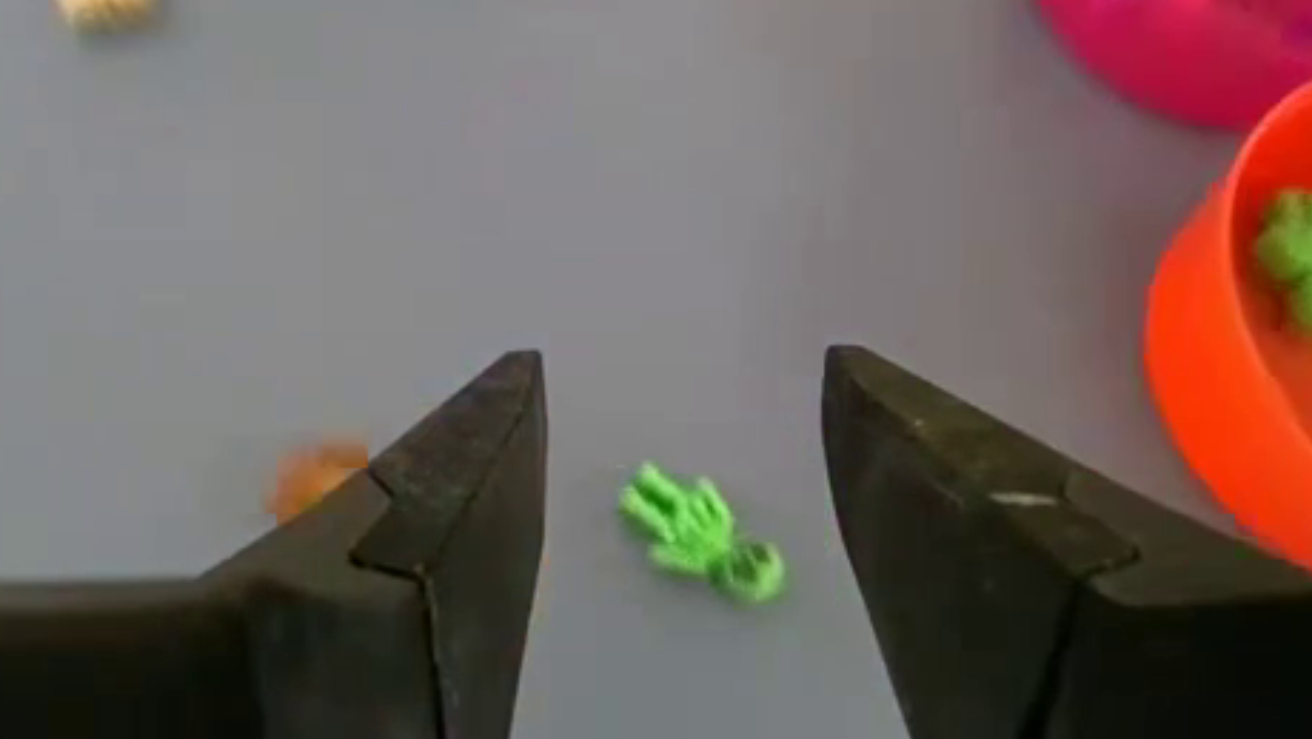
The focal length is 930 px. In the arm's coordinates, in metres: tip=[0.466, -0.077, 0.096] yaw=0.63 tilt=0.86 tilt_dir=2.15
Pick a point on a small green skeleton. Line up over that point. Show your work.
Small green skeleton: pixel (683, 512)
Spot straight below the gripper: (620, 551)
Error right in the picture ≈ 0.012 m
Error up in the picture ≈ 0.006 m
Picture right, in the arm's axes = (cos(yaw), sin(yaw)) = (cos(0.63), sin(0.63)) = (0.808, 0.589)
Picture up, in the arm's axes = (-sin(yaw), cos(yaw)) = (-0.589, 0.808)
Move = error right · picture right + error up · picture up = 0.012 · (0.808, 0.589) + 0.006 · (-0.589, 0.808) = (0.006, 0.012) m
Target = tip + move = (0.466, -0.077) + (0.006, 0.012) = (0.472, -0.065) m
Length of the move = √(0.006² + 0.012²) = 0.013 m
Lined up already (within 0.02 m)? 0.013 < 0.02, so yes
